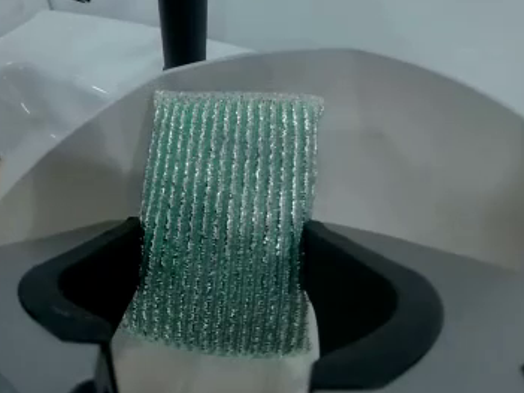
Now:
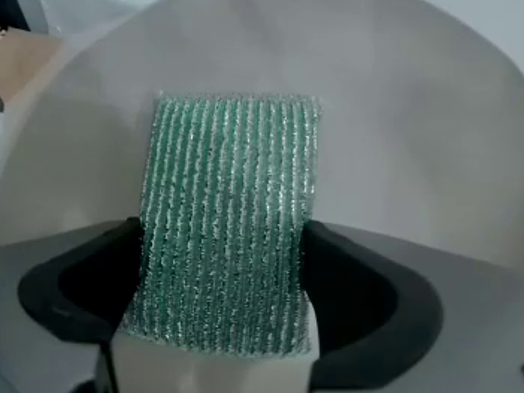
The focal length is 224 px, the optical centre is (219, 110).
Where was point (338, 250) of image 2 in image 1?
on the gripper
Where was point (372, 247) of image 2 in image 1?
on the gripper
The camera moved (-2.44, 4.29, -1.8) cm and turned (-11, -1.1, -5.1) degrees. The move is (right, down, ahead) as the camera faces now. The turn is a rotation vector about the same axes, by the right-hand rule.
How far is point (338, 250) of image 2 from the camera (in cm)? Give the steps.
In image 1: it moves with the camera, so can't triangulate
Estimated depth ≈ 6.0 cm
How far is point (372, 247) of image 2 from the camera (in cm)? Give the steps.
In image 1: it moves with the camera, so can't triangulate
Estimated depth ≈ 5.5 cm
